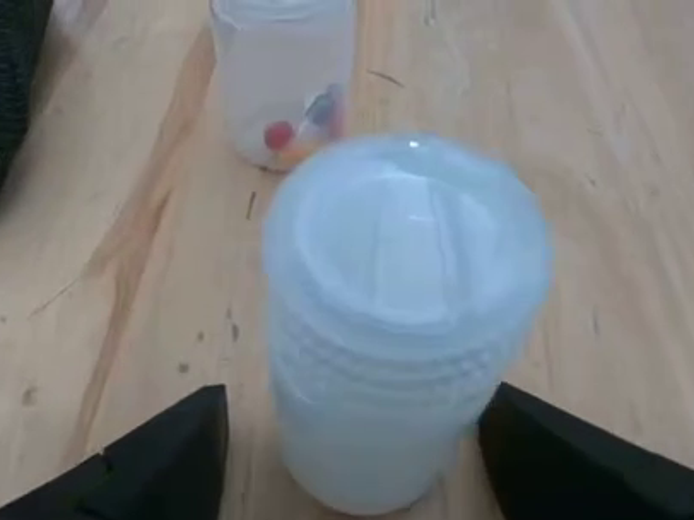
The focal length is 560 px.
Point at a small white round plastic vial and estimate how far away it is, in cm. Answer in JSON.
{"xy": [402, 317], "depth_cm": 5.9}
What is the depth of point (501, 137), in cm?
15.9
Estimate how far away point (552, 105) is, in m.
0.17
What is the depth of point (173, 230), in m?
0.14
